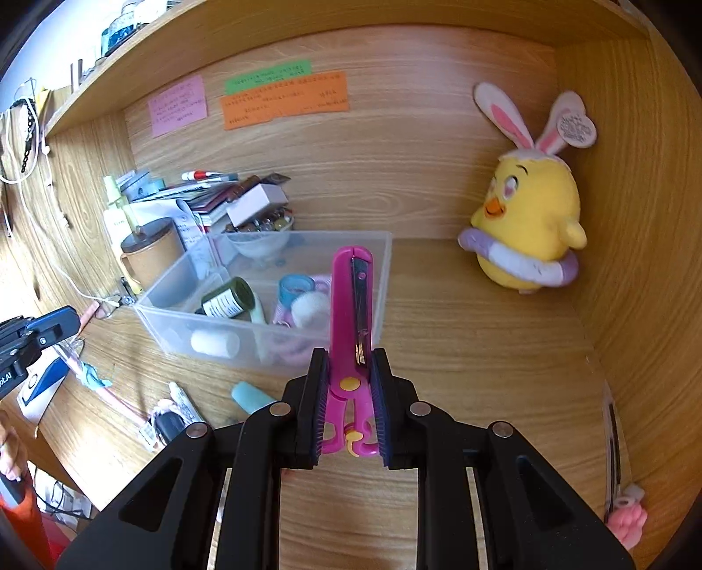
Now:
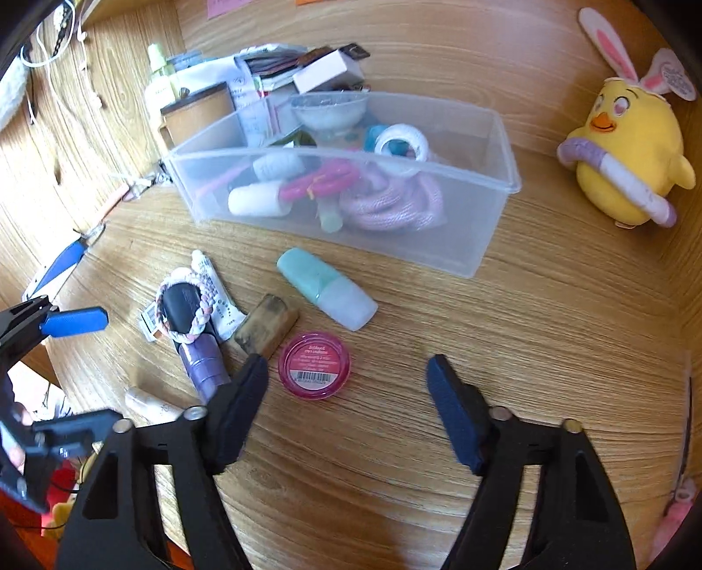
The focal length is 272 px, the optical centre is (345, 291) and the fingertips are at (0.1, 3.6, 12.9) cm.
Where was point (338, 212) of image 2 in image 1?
[268, 356]
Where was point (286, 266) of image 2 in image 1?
[238, 397]
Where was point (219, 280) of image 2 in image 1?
[193, 407]
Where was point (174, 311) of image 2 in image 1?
[167, 432]
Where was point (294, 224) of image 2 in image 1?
[240, 360]
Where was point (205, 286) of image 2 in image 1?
[185, 413]
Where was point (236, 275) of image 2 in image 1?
[204, 401]
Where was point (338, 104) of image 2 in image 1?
[266, 237]
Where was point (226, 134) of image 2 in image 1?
[178, 277]
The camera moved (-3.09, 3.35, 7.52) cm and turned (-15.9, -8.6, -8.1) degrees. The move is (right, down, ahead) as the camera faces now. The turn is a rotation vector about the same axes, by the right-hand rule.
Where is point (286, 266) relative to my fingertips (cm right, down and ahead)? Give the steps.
Same point in image 1: (238, 397)
Lens distortion: too large to triangulate
Estimated depth ≈ 16.8 cm
Right of the camera = (x - centre x) · depth / focal length = (286 - 345) · 16.8 / 272 = -3.6 cm
Down from the camera = (y - centre y) · depth / focal length = (266 - 291) · 16.8 / 272 = -1.5 cm
Offset = (right, down, depth) - fingertips = (-3.6, -1.5, 16.8) - (0.1, 3.6, 12.9) = (-3.7, -5.1, 3.9) cm
Would the fingertips close on that exact spot? no
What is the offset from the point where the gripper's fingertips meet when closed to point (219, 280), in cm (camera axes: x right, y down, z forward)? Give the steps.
Same point in image 1: (193, 407)
Lens distortion: too large to triangulate
Estimated depth ≈ 16.7 cm
Right of the camera ≈ -8.4 cm
Down from the camera ≈ -0.7 cm
Offset = (right, down, depth) - fingertips = (-8.4, -0.7, 16.7) - (0.1, 3.6, 12.9) = (-8.5, -4.3, 3.8) cm
Would the fingertips close on that exact spot? no
